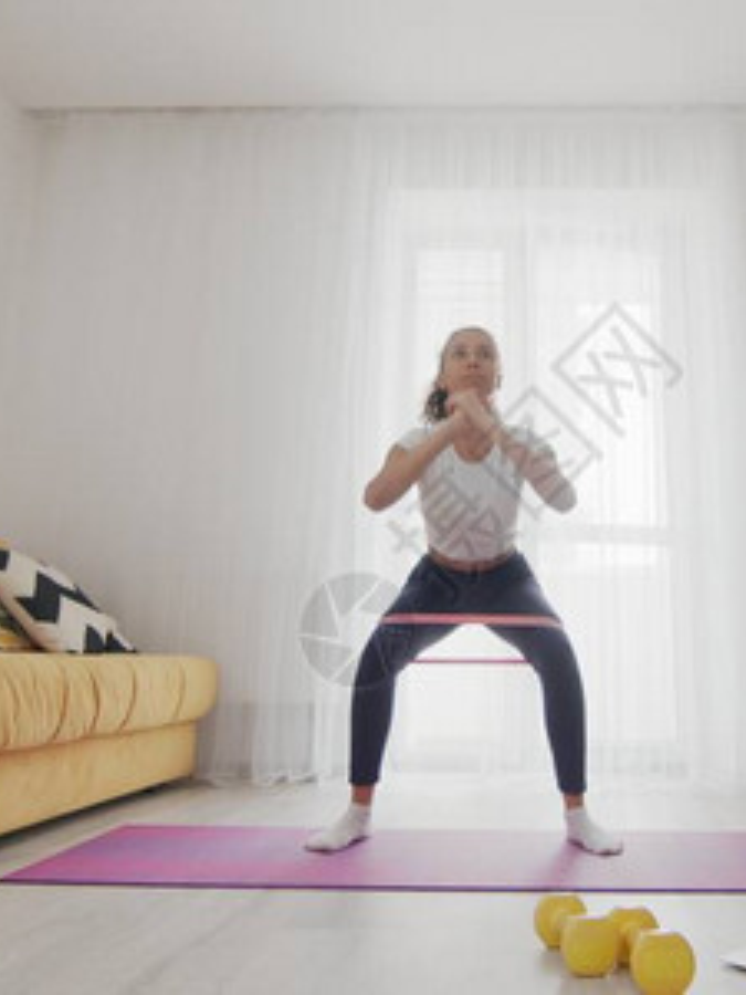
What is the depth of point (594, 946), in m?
1.06
